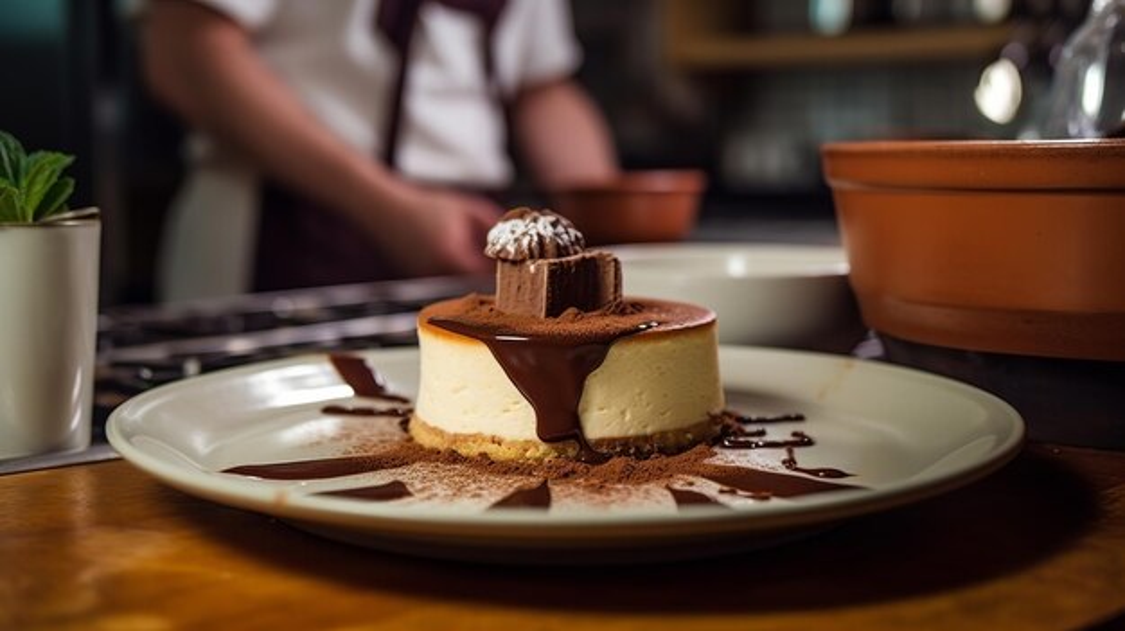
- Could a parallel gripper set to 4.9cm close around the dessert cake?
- No
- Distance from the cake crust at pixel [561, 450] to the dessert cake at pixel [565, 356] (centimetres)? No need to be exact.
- About 3cm
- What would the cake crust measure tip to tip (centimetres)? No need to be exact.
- About 9cm
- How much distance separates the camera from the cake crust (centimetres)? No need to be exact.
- About 63cm
